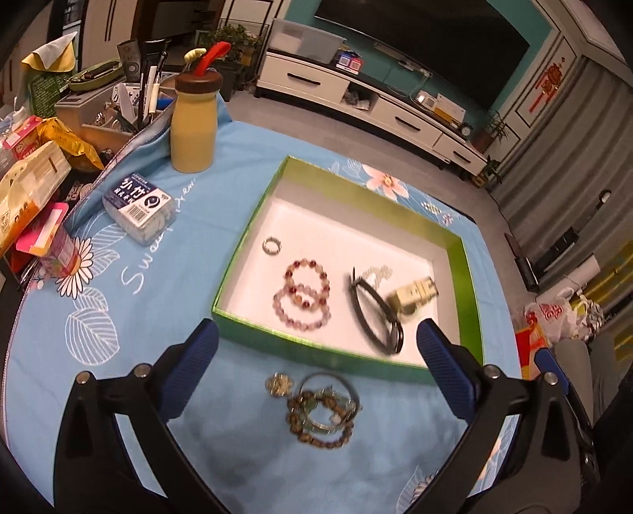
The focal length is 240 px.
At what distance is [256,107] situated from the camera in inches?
55.28

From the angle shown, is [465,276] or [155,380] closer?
[155,380]

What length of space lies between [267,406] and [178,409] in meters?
0.146

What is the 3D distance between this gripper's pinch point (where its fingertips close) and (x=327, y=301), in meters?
0.138

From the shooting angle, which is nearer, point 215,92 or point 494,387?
point 494,387

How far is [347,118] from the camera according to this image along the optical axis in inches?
64.83

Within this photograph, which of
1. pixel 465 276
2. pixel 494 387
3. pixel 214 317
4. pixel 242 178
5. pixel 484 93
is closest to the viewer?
pixel 494 387

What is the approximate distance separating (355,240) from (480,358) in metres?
0.228

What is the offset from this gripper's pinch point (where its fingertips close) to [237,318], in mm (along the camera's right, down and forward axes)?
(-53, 11, 22)

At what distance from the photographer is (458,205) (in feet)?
5.385

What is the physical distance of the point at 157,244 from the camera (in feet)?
0.755

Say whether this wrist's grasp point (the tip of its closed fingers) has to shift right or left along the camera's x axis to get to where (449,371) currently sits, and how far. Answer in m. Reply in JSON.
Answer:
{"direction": "right", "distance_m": 0.051}

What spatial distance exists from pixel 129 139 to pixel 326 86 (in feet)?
5.130

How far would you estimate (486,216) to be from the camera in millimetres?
1806

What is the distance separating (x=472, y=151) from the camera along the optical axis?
5.537ft

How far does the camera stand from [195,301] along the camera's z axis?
8.46 inches

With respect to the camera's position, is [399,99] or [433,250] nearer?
[433,250]

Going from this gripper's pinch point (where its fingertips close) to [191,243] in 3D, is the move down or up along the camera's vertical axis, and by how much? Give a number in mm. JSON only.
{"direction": "up", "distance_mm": 42}

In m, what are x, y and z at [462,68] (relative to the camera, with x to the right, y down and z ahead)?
(1.197, -1.493, 1.298)

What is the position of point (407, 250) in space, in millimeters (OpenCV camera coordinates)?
(142, 0, 362)

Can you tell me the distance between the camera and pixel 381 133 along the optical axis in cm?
172.3

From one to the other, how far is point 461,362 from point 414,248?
30.4cm

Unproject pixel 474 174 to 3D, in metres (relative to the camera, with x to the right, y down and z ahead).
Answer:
(1.497, -0.719, 1.879)

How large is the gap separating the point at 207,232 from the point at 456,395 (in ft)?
0.903

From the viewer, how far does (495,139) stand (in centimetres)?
177.1

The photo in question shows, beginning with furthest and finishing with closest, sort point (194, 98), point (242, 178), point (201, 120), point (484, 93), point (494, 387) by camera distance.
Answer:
point (484, 93) > point (242, 178) > point (201, 120) > point (194, 98) > point (494, 387)

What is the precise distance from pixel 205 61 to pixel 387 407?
0.456 metres
